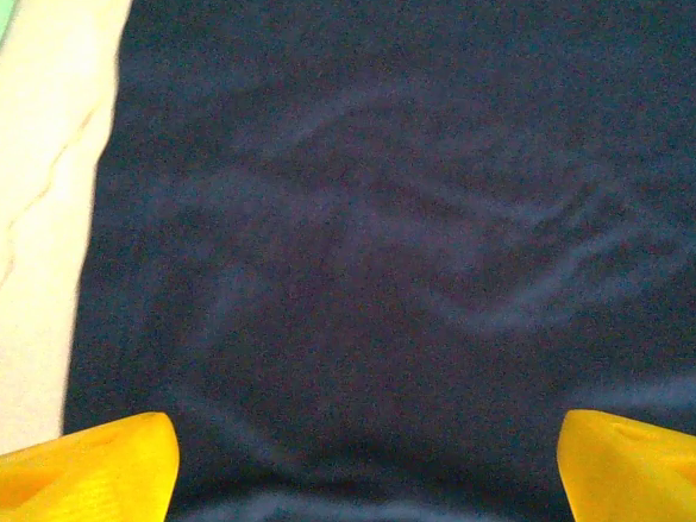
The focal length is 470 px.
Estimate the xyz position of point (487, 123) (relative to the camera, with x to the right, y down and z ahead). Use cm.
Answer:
(6.5, -6.4, 21.5)

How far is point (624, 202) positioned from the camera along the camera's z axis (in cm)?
21.7

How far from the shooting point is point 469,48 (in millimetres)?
214

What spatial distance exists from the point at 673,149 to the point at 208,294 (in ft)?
0.75

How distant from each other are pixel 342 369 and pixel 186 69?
0.15 meters

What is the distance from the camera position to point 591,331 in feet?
0.71

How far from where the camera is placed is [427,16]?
0.21 metres

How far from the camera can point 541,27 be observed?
21.4cm

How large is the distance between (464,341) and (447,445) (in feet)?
0.16

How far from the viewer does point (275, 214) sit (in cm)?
21.5

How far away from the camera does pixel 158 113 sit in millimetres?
214

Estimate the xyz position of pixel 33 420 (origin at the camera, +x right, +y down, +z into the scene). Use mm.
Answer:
(-145, 73, 216)

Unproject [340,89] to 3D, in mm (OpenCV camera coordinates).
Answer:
(-3, -78, 214)

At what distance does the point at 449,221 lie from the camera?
0.22 m

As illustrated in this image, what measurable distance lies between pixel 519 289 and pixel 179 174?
0.545ft

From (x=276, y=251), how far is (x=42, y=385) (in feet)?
0.41

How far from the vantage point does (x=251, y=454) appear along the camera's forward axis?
217 millimetres

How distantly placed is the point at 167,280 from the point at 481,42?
18.2 cm
